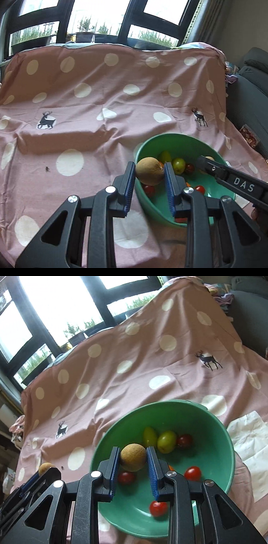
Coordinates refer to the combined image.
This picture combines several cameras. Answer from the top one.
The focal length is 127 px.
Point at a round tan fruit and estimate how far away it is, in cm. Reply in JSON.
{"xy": [149, 171], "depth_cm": 11.0}
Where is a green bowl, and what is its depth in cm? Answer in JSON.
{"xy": [184, 142], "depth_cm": 29.3}
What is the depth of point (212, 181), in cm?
26.9
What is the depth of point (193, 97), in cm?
55.2
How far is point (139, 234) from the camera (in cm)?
15.1
